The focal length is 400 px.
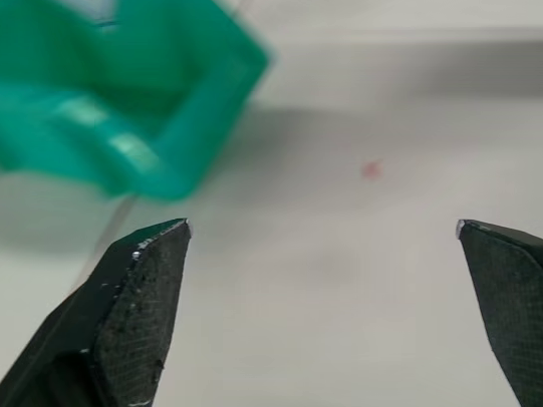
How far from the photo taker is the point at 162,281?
0.270 feet

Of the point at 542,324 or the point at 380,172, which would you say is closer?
the point at 542,324

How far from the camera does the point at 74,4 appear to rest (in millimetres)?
264

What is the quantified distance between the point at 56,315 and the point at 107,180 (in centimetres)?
15.7

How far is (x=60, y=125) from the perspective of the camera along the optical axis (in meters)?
0.186

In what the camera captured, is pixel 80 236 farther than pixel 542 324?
Yes

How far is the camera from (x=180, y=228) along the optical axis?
95 millimetres

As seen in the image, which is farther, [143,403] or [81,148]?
[81,148]

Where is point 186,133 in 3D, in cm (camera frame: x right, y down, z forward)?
(-4.2, -3.5, 19.9)

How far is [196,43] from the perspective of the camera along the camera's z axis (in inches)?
9.73

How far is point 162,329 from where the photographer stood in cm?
8.1

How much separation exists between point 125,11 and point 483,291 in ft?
0.845

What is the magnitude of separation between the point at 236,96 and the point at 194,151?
4.8cm

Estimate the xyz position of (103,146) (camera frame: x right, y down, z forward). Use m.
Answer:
(-0.077, -0.026, 0.184)

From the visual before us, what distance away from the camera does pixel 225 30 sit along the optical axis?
230mm

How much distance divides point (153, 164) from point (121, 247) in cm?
11.7

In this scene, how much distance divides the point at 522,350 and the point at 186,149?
0.537ft

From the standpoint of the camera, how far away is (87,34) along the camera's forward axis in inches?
10.96

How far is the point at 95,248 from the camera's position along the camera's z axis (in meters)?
0.209

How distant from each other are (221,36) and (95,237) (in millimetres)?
135

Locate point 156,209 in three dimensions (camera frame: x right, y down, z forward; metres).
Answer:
(-0.064, 0.003, 0.224)
